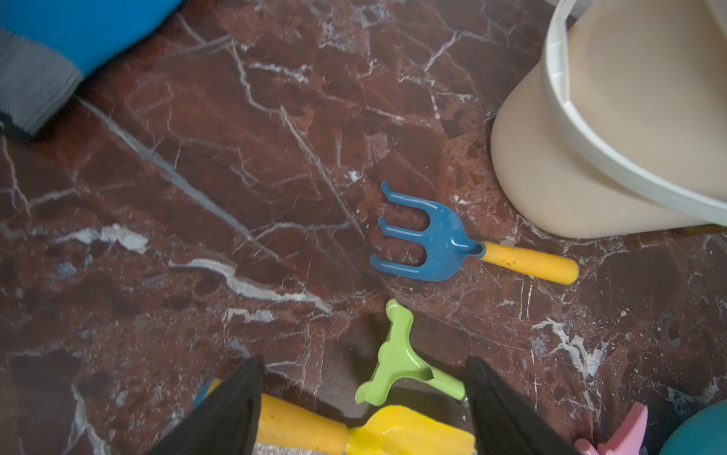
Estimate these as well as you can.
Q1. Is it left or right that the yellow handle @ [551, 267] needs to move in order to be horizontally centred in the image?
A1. Left

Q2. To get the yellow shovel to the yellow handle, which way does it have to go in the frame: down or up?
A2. Up

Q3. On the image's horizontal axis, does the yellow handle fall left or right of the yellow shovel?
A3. Right

